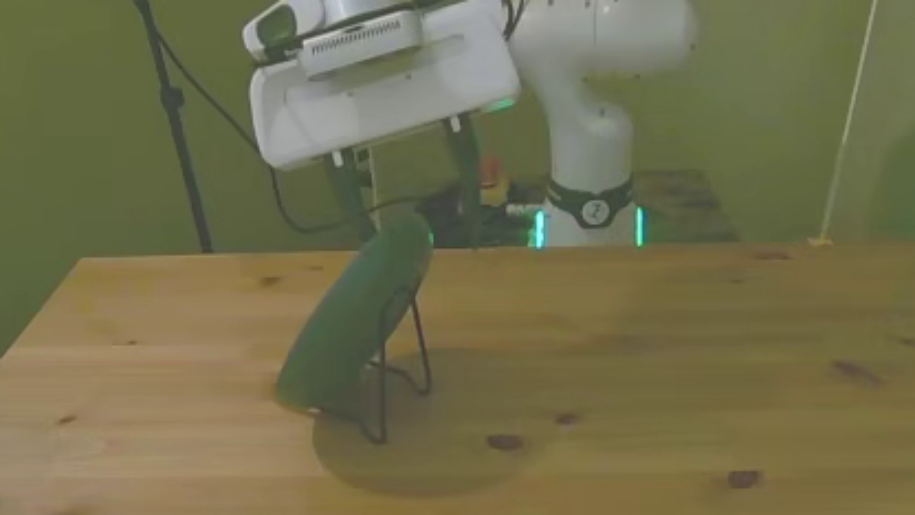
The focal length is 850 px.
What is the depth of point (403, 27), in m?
0.618
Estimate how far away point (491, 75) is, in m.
0.615
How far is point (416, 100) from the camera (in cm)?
62.1
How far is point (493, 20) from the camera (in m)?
0.614
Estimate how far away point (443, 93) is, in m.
0.619
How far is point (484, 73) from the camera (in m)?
0.616
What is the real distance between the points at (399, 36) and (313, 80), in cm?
7.1
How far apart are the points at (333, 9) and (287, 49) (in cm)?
4.6
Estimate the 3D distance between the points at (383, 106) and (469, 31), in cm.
8.2
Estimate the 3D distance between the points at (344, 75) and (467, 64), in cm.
9.1
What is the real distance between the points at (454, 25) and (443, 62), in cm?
2.8
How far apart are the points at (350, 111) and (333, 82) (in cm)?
2.5
